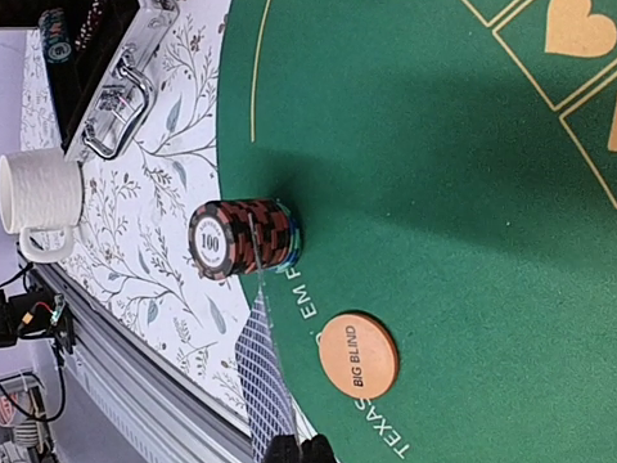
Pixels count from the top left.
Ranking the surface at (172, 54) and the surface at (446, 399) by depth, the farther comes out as the surface at (172, 54).
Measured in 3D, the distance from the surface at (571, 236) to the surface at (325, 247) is 124 mm.
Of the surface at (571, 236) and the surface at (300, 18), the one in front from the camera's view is the surface at (571, 236).
